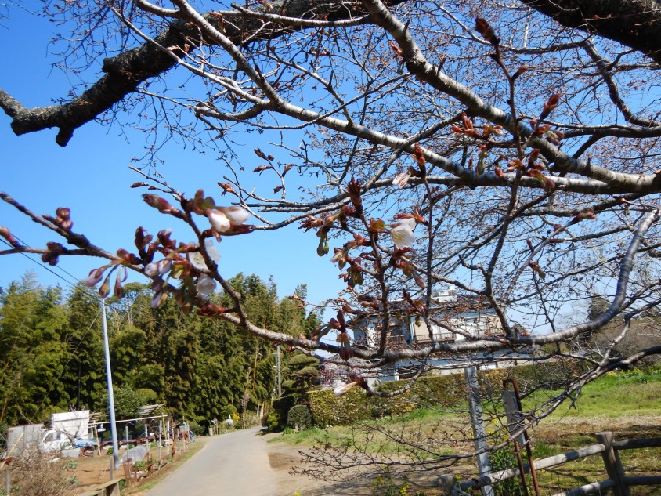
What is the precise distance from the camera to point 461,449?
750 cm

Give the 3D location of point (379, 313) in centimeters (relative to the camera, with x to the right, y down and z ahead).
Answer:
(16, 21, 165)

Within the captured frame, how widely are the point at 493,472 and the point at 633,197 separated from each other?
3.36 meters

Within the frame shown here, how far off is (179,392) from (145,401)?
184 inches

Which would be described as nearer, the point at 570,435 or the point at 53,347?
the point at 570,435

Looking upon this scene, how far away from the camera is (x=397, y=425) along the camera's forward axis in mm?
8428

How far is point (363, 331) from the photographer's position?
7.29ft

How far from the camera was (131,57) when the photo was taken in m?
3.46

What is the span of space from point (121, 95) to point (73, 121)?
0.37 metres

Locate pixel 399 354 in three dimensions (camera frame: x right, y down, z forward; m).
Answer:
(0.19, 0.30, 1.42)

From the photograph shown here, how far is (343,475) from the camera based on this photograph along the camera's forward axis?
27.7 ft

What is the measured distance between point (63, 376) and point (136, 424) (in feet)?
14.1

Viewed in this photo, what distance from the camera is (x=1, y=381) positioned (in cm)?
2161

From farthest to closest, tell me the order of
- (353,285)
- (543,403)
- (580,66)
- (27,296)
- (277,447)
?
(27,296) → (277,447) → (580,66) → (543,403) → (353,285)

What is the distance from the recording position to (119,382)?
2970cm

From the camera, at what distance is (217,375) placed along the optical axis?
3439 cm

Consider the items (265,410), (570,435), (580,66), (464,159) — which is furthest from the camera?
(265,410)

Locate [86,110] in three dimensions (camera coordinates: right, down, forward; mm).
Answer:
(-1630, -922, 3509)

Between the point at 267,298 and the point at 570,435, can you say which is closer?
the point at 570,435

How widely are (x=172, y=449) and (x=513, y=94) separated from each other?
69.1 ft

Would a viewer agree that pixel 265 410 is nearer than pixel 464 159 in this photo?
No

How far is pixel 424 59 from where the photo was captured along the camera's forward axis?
2506mm

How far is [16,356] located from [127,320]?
14.5 m
